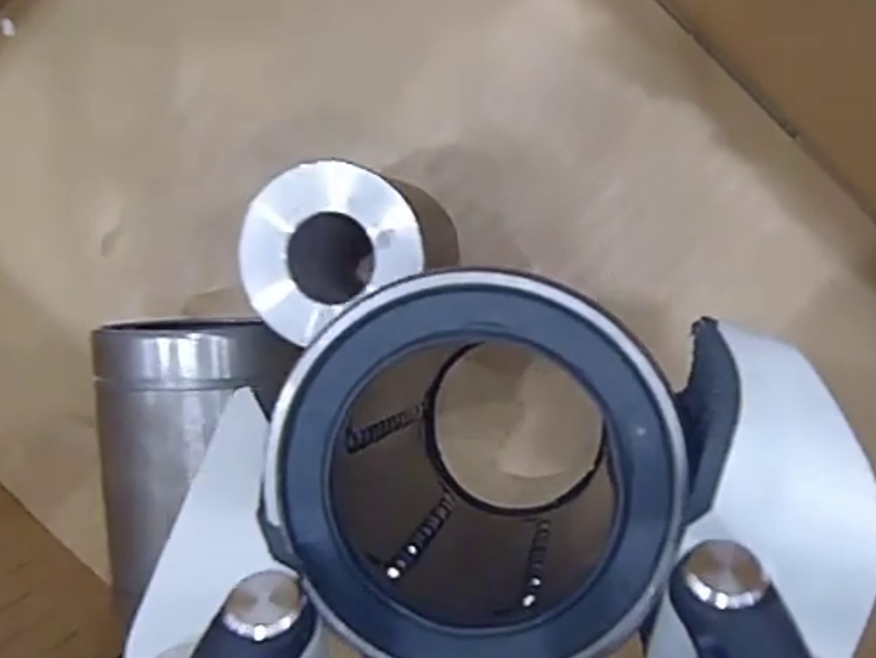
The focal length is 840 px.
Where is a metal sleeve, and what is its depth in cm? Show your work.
Pixel: (480, 625)
Endpoints: (268, 460), (683, 504)
Apparent size = √((683 - 268)² + (504 - 460)²) = 417 px
Actual size ≈ 4.7 cm
Depth = focal length · actual size / apparent size = 840 · 4.7 / 417 = 9.5 cm
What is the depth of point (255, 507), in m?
0.10
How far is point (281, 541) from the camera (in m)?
0.10
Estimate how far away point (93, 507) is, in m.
0.23
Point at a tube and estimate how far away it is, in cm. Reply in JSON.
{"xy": [166, 451], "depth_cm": 17.4}
